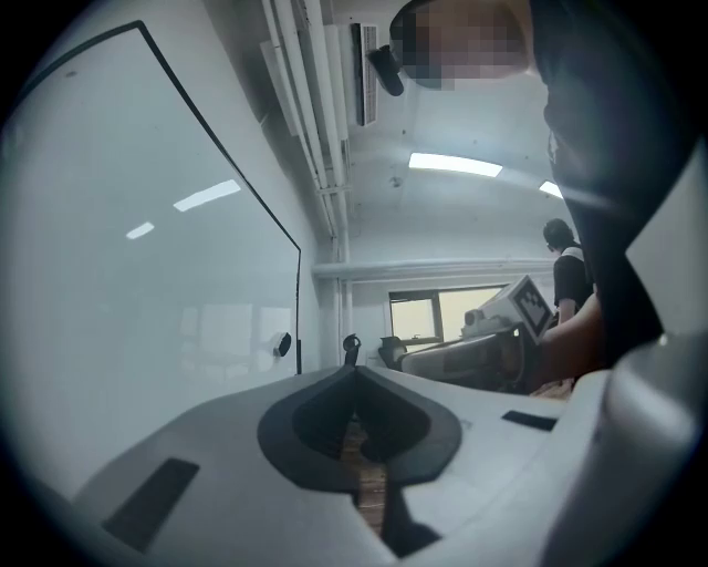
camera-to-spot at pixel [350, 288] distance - 2.6 m.
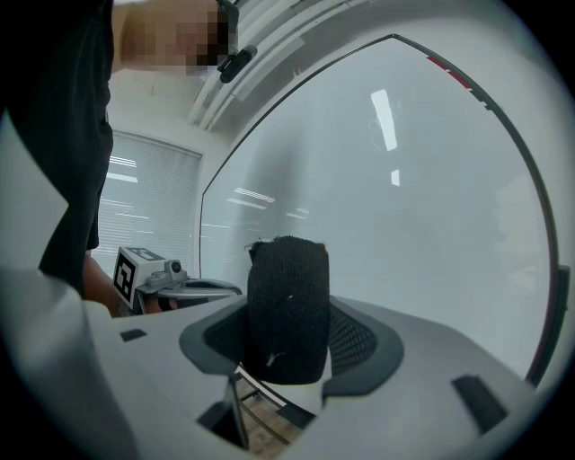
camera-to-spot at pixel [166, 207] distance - 0.9 m.
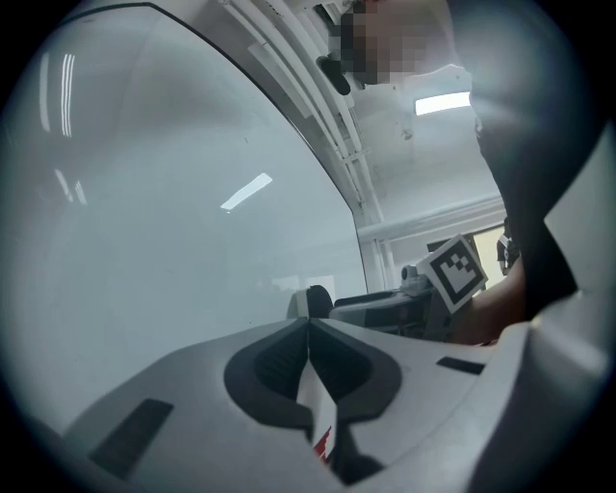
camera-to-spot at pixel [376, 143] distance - 2.0 m.
